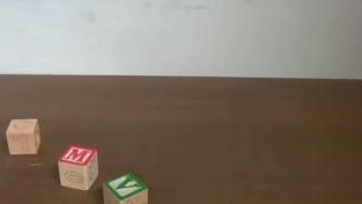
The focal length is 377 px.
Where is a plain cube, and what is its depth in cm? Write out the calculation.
Position in the image: (23, 136)
Opposite edges: (23, 119), (23, 154)
Apparent size = 154 - 119 = 35 px
True size ≈ 3.9 cm
Distance = focal length · true size / apparent size = 377 · 3.9 / 35 = 42.0 cm
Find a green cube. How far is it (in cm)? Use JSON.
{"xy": [124, 197], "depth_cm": 32.2}
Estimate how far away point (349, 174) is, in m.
0.400
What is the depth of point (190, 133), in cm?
46.7
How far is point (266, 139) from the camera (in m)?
0.458
